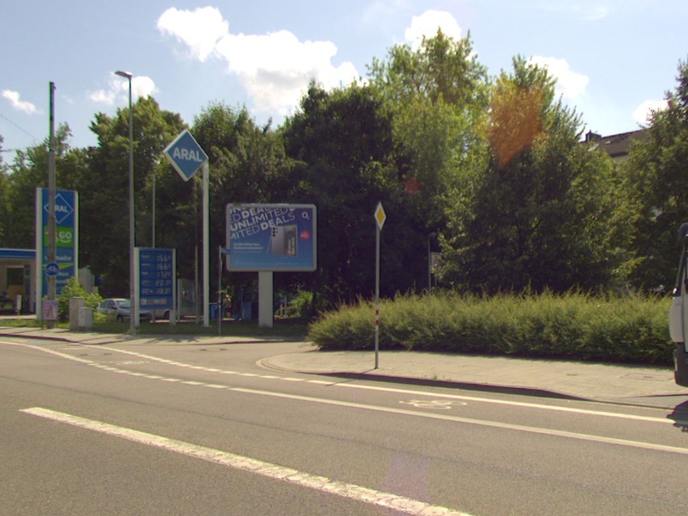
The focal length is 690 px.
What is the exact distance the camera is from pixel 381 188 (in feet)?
101

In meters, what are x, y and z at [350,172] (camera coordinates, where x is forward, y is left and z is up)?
(32.33, -0.31, 3.90)

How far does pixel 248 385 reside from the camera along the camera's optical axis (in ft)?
39.4

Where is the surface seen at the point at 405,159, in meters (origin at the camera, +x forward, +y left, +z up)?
(33.66, -3.03, 4.68)

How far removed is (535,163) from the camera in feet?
65.9

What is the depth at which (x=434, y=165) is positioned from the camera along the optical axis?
33491 millimetres

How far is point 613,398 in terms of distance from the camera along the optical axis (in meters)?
9.93

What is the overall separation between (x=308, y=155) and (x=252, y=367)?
59.5ft

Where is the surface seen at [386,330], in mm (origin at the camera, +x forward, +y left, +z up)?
(17943, -1133, -1863)

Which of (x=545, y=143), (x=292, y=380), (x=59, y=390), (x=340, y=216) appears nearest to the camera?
(x=59, y=390)

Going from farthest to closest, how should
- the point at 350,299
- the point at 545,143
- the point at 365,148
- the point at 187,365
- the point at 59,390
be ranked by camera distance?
1. the point at 350,299
2. the point at 365,148
3. the point at 545,143
4. the point at 187,365
5. the point at 59,390

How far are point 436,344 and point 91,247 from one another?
4113cm

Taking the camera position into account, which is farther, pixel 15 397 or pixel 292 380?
pixel 292 380

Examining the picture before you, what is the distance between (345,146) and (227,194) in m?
6.02

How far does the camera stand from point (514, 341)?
1519 cm

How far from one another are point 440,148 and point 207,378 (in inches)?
855

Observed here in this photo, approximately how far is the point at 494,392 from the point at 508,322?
16.4 feet

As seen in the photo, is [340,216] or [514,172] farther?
[340,216]

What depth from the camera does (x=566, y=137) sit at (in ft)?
70.5

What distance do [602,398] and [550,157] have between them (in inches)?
465

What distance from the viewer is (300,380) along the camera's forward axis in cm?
1288

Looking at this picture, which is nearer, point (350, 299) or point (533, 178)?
point (533, 178)

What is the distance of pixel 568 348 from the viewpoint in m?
14.2
